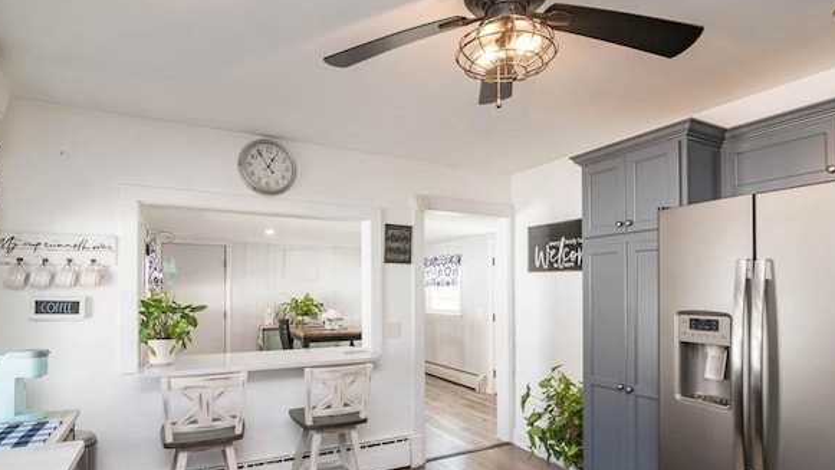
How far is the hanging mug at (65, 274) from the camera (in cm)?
255.5
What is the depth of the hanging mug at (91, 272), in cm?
260.2
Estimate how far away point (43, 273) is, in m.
2.504
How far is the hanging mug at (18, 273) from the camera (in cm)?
246.1
